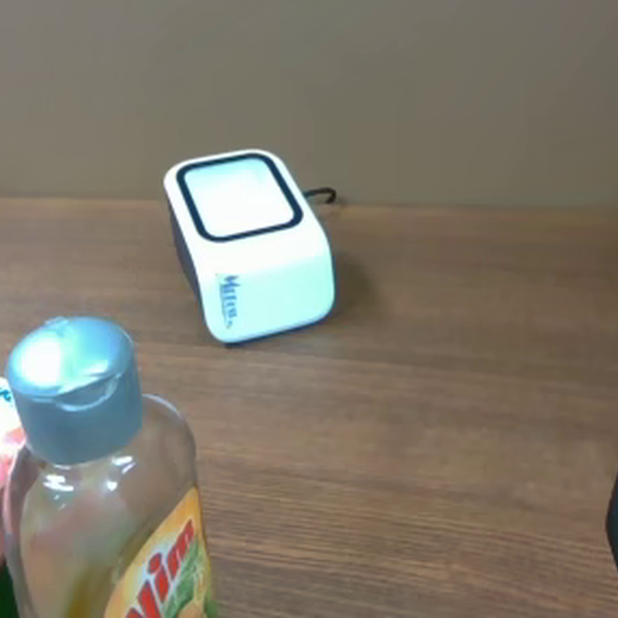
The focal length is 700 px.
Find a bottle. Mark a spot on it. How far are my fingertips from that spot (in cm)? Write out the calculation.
Where the fingertips would meet: at (271, 485), depth ≈ 9.5 cm
Bottle: at (100, 500), depth ≈ 17.4 cm
Forward = object depth − fingertip depth = 17.4 − 9.5 = 7.9 cm
Right of the fingertips ≈ -4.3 cm
Down from the fingertips ≈ 3.3 cm
Straight-line distance = √(forward² + right² + down²) = √(7.9² + (-4.3)² + 3.3²) = 9.6 cm
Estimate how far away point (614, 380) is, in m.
0.397
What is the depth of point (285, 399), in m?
0.402
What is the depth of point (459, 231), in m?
0.580
